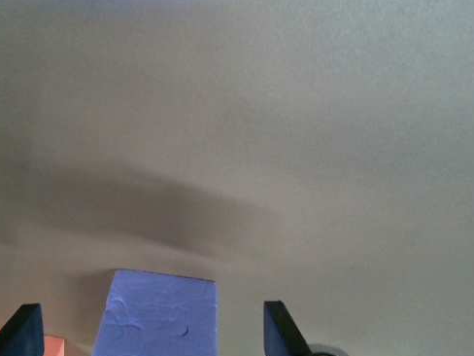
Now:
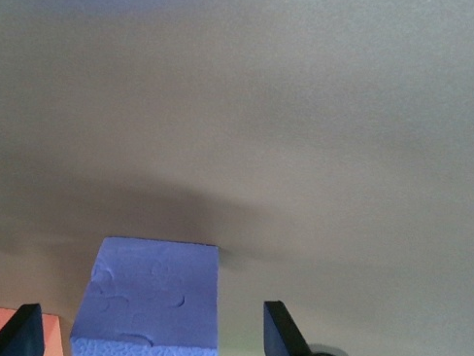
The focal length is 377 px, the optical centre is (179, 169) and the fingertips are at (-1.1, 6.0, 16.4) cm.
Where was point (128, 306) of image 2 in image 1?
[139, 334]
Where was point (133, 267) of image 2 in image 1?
[143, 298]
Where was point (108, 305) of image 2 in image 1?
[122, 333]
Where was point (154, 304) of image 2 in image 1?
[163, 333]
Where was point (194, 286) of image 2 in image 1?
[196, 317]
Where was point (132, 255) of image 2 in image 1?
[142, 287]
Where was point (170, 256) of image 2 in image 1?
[175, 289]
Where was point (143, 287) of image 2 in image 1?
[152, 317]
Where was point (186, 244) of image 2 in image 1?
[188, 279]
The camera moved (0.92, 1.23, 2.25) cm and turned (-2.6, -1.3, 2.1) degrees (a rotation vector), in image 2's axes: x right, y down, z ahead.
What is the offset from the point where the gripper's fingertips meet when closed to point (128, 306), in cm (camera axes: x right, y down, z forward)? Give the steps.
Match in image 1: (139, 334)
Lens distortion: small
With the camera's turn undone = (139, 334) rotated by (2.6, 1.3, -2.1) degrees = (154, 315)
Parallax in x = 154 - 128 = 26 px
Pixels from centre = 154 - 179 = -25 px
Depth = (focal length * move right - pixels from centre * move ahead) / parallax = (377 * 0.92 - (-25) * 2.25) / 26 = (346.84 - (-56.25)) / 26 = 403.09 / 26 = 15.5 cm
Right of the camera = (x - centre x) * depth / focal length = (128 - 179) * 15.5 / 377 = -2.1 cm
Down from the camera = (y - centre y) * depth / focal length = (306 - 169) * 15.5 / 377 = 5.6 cm
Offset = (right, down, depth) - fingertips = (-2.1, 5.6, 15.5) - (-1.1, 6.0, 16.4) = (-1.0, -0.4, -0.9) cm
Is that point where the fingertips would close? yes
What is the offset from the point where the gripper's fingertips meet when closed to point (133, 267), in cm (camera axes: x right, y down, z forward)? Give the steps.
Match in image 1: (143, 298)
Lens distortion: small
With the camera's turn undone = (143, 298) rotated by (2.6, 1.3, -2.1) degrees = (156, 280)
Parallax in x = 156 - 133 = 23 px
Pixels from centre = 156 - 179 = -23 px
Depth = (focal length * move right - pixels from centre * move ahead) / parallax = (377 * 0.92 - (-23) * 2.25) / 23 = (346.84 - (-51.75)) / 23 = 398.59 / 23 = 17.3 cm
Right of the camera = (x - centre x) * depth / focal length = (133 - 179) * 17.3 / 377 = -2.1 cm
Down from the camera = (y - centre y) * depth / focal length = (267 - 169) * 17.3 / 377 = 4.5 cm
Offset = (right, down, depth) - fingertips = (-2.1, 4.5, 17.3) - (-1.1, 6.0, 16.4) = (-1.0, -1.5, 0.9) cm
Is that point where the fingertips would close? maybe
